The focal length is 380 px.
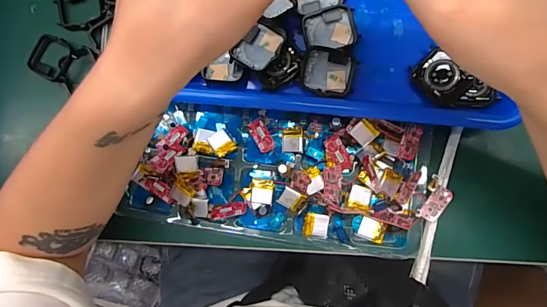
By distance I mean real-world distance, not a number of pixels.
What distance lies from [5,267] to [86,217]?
0.054 meters

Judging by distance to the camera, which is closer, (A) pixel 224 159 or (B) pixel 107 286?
(A) pixel 224 159

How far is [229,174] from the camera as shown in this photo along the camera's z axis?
1.073 ft

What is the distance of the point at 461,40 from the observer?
15.3cm

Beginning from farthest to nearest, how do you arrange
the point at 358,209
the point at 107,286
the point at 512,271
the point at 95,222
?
the point at 107,286 > the point at 512,271 > the point at 358,209 > the point at 95,222

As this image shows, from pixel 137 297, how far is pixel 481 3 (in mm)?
879

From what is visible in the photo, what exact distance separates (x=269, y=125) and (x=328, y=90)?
0.058 m

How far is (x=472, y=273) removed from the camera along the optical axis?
50.7 cm

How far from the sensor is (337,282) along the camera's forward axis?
0.428 m

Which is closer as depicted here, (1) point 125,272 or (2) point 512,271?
(2) point 512,271

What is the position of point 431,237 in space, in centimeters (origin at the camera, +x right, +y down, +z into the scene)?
(12.7, 6.7, 30.7)

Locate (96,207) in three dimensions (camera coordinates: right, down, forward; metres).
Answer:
(-0.115, 0.035, 0.250)

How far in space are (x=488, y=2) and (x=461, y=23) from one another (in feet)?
0.037

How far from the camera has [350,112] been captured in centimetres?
32.0

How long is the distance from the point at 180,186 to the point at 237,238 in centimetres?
6.5

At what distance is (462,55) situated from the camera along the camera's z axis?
15.9 centimetres

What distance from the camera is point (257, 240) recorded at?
1.070 ft

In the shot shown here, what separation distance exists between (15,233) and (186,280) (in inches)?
11.37

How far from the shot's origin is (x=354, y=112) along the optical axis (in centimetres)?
32.1

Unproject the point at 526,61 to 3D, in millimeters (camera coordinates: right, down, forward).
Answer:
(101, -37, 153)

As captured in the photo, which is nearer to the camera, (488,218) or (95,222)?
(95,222)

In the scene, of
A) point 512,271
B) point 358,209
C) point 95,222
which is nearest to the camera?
point 95,222

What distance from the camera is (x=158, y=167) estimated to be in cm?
31.3
